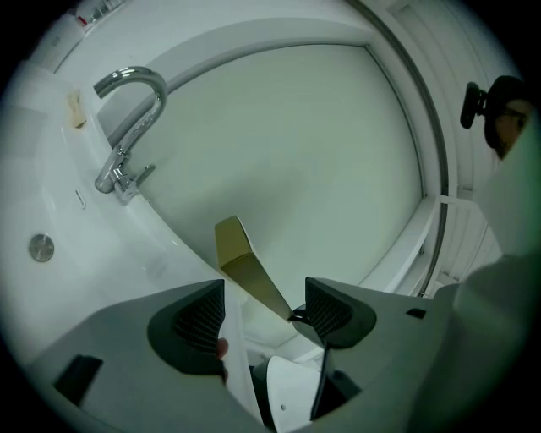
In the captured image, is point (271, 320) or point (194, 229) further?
point (271, 320)

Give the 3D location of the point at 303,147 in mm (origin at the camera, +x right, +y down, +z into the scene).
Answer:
(130, -267, 446)

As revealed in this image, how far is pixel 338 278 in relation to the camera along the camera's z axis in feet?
2.222

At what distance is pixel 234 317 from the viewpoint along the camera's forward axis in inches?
11.96

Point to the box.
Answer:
(248, 275)

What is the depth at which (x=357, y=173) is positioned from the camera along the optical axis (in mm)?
539

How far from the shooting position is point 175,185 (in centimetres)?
36.9

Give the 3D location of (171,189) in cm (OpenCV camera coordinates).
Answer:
(-33.4, -9.3, 36.8)

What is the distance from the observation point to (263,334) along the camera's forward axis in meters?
0.646

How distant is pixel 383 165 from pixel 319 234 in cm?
59.5

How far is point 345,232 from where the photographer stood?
0.598 meters

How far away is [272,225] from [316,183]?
0.809 feet

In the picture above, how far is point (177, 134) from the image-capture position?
33.1 centimetres

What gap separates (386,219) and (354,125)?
640mm

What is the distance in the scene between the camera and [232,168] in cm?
40.6

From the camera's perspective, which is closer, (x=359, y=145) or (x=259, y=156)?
(x=259, y=156)

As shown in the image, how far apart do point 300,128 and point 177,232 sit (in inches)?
23.67

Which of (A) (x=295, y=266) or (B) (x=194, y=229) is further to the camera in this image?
(A) (x=295, y=266)
